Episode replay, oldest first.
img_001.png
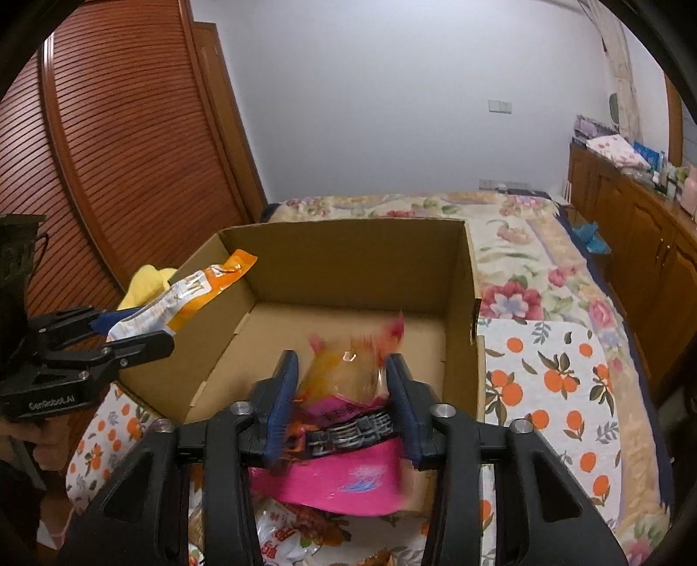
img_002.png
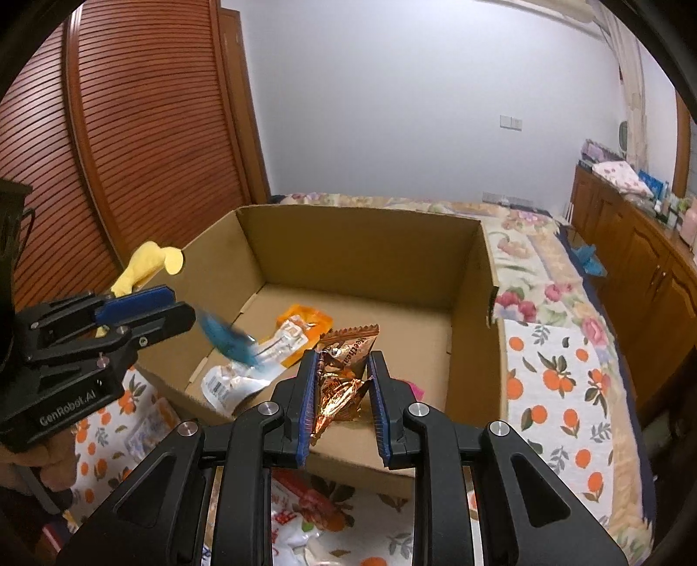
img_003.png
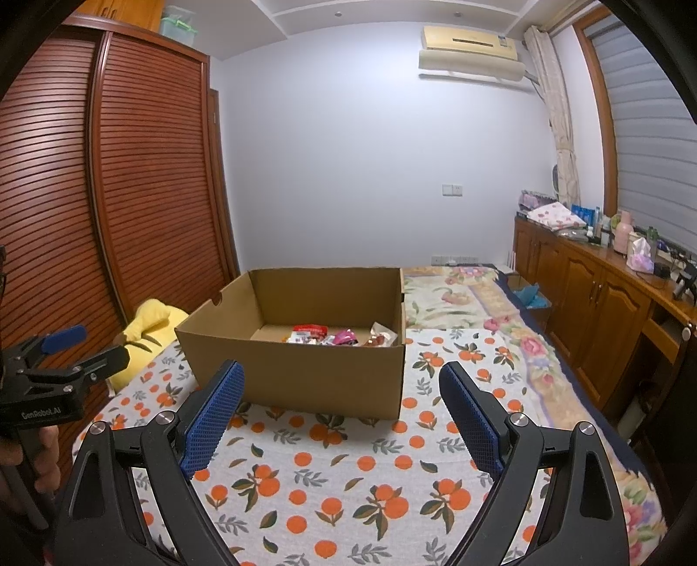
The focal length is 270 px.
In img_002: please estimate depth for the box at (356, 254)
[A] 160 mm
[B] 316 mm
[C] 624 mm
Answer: B
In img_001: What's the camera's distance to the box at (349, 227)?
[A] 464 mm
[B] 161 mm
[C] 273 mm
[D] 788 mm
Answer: C
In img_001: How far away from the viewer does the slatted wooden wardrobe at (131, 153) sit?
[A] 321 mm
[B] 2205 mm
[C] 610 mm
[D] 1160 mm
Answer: C
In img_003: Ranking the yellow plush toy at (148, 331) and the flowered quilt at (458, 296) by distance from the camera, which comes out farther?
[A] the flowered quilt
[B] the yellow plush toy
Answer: A
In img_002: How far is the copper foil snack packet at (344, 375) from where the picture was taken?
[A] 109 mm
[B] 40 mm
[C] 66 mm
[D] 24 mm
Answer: A
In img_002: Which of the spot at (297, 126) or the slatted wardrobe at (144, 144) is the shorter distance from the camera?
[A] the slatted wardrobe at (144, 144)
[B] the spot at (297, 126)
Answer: A
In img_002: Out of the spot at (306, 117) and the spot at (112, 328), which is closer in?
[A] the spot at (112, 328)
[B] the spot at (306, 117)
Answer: A
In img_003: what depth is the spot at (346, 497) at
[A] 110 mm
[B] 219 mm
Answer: B
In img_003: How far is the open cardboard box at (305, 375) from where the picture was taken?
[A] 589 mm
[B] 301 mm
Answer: B
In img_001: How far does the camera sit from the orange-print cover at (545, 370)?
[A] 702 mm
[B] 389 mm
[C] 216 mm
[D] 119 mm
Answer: C
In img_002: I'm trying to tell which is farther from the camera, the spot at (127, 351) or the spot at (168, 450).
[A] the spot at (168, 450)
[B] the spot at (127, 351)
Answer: B
